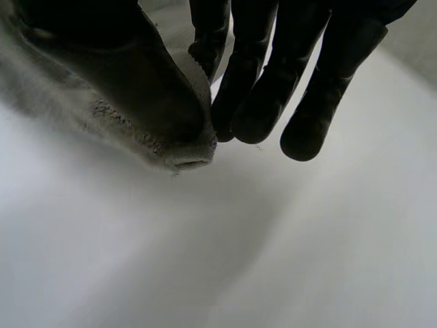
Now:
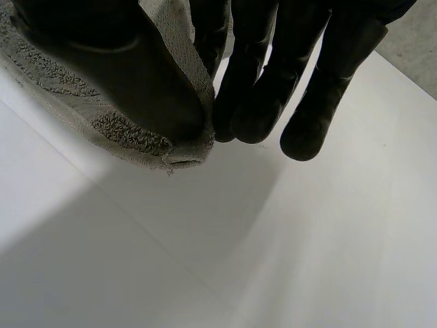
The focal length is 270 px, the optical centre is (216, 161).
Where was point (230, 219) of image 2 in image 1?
[259, 219]
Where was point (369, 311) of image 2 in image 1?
[358, 303]
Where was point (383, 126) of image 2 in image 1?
[410, 161]
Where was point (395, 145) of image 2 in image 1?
[418, 179]
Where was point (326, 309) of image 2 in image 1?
[321, 293]
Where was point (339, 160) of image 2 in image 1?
[356, 186]
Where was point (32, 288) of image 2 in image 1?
[140, 239]
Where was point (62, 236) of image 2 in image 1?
[156, 214]
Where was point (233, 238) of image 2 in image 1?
[259, 232]
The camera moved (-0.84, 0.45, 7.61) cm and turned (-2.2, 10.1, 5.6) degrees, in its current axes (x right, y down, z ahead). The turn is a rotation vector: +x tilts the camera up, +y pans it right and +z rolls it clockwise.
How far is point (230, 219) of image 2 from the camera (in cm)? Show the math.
Match in image 1: (259, 219)
Lens distortion: small
Without the rotation = (259, 219) rotated by (2.2, -10.1, -5.6) degrees = (216, 205)
Disparity in x = 216 - 230 = -14 px
Pixels from centre = 216 - 216 = 0 px
Depth = (focal length * move right - pixels from centre * move ahead) / disparity = (270 * (-0.84) - 0 * 7.61) / (-14) = (-226.8 - 0) / (-14) = -226.8 / (-14) = 16.2 cm
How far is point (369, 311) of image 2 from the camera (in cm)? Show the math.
Match in image 1: (358, 303)
Lens distortion: small
Without the rotation = (358, 303) rotated by (2.2, -10.1, -5.6) degrees = (311, 269)
Disparity in x = 311 - 369 = -58 px
Pixels from centre = 311 - 216 = 95 px
Depth = (focal length * move right - pixels from centre * move ahead) / disparity = (270 * (-0.84) - 95 * 7.61) / (-58) = (-226.8 - 722.95) / (-58) = -949.75 / (-58) = 16.4 cm
